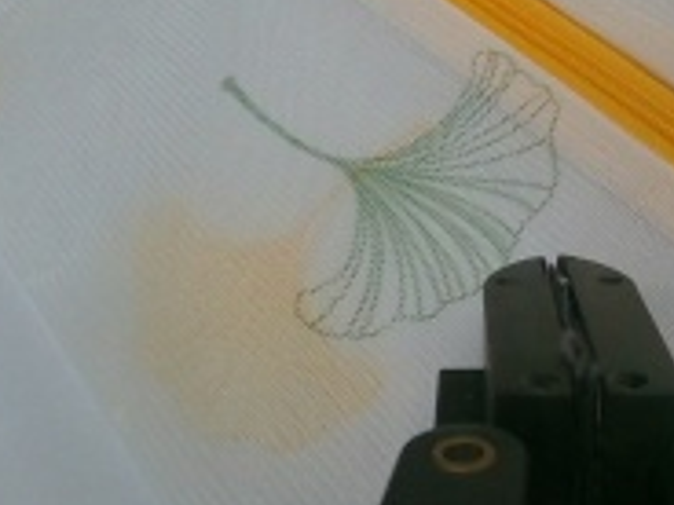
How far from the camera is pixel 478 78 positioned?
0.131m

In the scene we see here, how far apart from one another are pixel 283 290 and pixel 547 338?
57 mm

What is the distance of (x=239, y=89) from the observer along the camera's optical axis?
15.0 cm

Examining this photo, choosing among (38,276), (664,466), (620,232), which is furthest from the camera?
(38,276)

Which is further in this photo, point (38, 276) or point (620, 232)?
point (38, 276)

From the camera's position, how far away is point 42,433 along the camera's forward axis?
13.6cm

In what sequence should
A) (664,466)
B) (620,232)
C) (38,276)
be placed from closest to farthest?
(664,466)
(620,232)
(38,276)

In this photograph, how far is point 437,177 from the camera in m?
0.126

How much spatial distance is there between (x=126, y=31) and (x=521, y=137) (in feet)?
0.286

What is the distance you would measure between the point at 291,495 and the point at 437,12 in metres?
0.085

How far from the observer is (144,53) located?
0.539ft

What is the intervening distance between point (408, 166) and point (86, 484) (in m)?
0.070

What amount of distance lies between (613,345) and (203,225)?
0.271ft

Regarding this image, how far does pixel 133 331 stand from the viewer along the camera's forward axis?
0.136 m

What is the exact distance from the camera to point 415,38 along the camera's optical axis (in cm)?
14.0

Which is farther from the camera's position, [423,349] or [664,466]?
[423,349]

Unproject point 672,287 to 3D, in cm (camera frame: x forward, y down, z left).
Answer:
(10.4, 0.5, -4.6)

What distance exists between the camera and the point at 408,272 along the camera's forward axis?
0.120 m

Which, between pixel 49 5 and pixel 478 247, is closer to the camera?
pixel 478 247

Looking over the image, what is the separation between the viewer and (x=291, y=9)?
0.507ft

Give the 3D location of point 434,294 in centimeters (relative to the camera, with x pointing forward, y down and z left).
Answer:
(11.7, 0.6, -1.5)

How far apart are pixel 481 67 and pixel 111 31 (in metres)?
0.079

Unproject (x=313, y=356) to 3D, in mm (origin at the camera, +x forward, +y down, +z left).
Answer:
(121, 16, 3)
